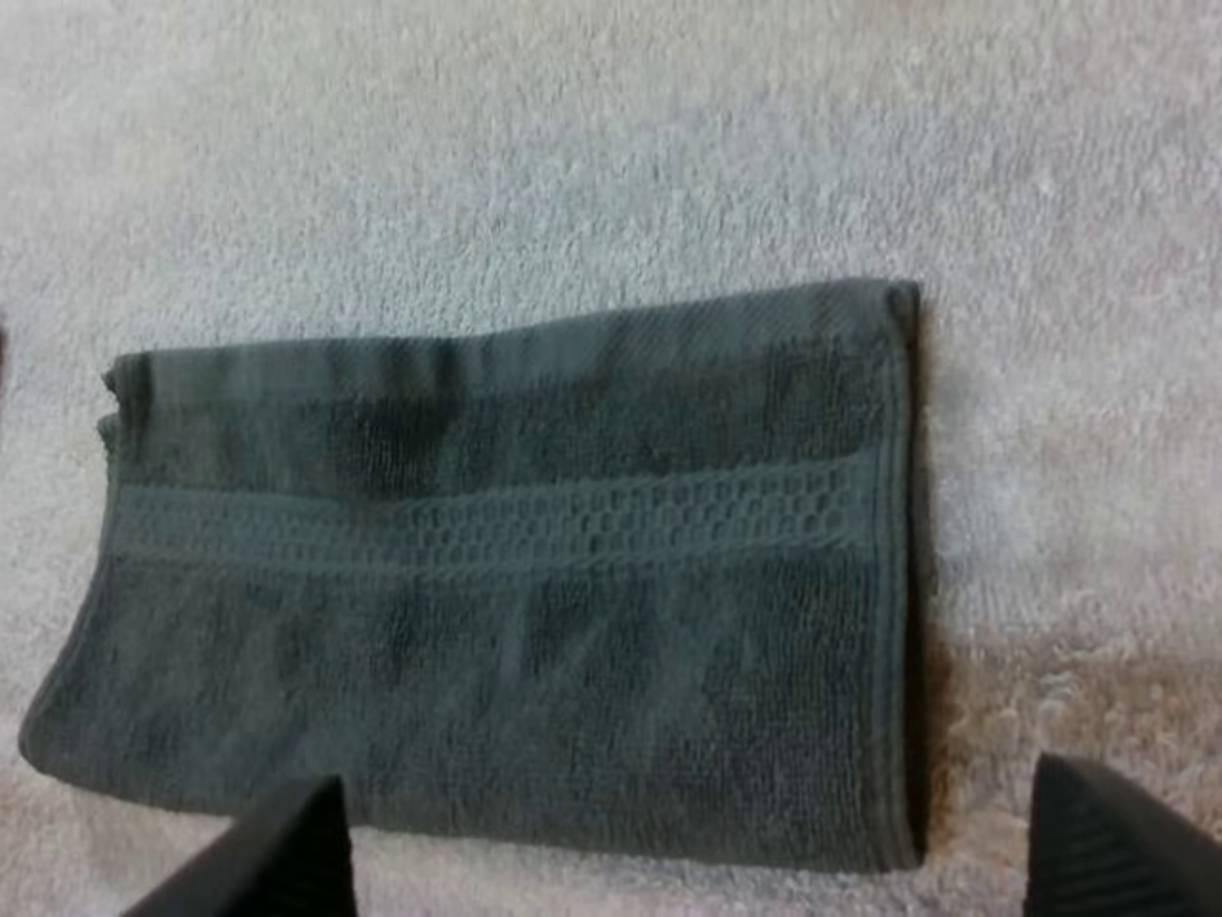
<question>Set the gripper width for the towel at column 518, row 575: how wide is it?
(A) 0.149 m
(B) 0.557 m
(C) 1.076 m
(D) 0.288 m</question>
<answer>A</answer>
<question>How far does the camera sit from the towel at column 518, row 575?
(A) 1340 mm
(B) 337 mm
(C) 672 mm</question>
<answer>B</answer>
